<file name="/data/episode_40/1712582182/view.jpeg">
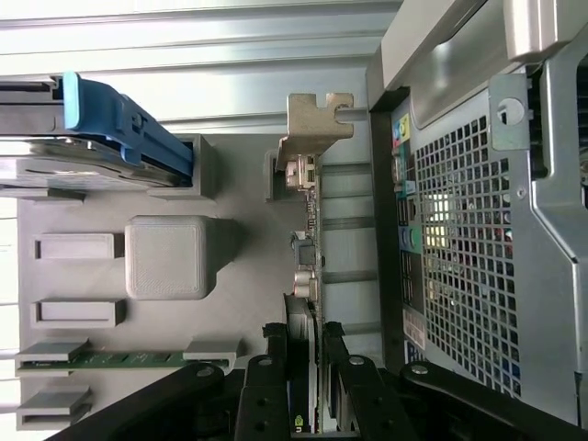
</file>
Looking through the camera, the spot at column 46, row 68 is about 0.263 m away.
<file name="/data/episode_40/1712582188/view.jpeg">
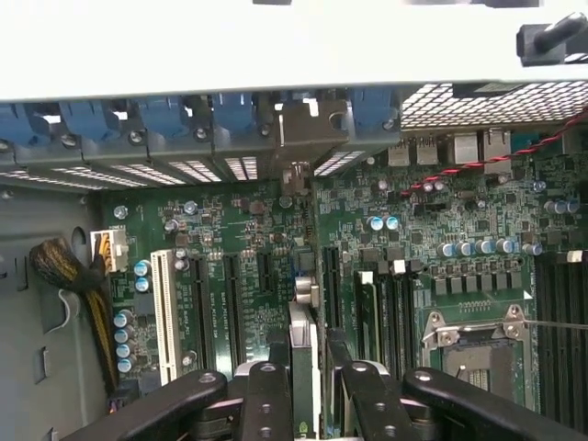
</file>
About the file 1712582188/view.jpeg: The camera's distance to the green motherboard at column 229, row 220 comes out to 0.223 m.
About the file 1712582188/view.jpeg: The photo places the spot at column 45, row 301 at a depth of 0.165 m.
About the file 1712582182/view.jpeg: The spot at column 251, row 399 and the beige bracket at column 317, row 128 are 0.081 m apart.
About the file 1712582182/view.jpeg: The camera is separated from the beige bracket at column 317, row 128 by 0.117 m.
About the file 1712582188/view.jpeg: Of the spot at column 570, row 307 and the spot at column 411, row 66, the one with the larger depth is the spot at column 570, row 307.
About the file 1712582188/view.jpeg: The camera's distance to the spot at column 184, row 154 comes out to 0.115 m.
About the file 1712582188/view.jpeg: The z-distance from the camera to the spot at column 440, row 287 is 0.229 m.
